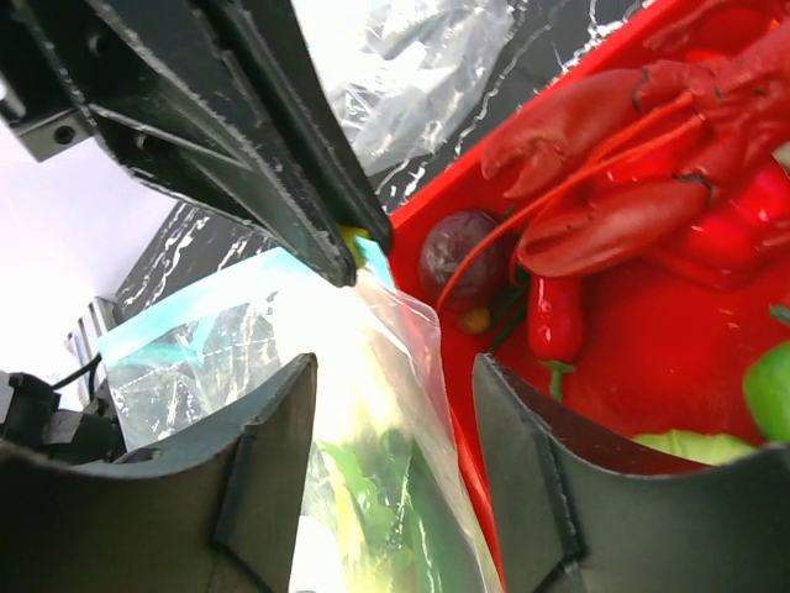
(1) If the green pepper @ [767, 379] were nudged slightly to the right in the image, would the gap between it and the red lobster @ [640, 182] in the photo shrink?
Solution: no
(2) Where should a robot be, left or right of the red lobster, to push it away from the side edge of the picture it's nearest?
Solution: right
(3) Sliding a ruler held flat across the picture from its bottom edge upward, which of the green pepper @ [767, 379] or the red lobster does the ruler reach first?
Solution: the green pepper
